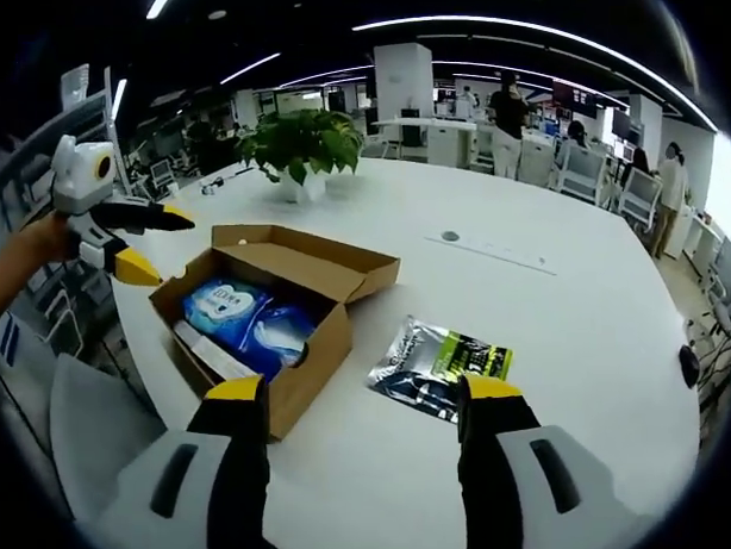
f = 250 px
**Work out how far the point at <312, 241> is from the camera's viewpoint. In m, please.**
0.46

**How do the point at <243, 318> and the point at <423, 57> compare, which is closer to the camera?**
point at <243, 318>

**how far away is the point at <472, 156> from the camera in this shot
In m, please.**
2.86

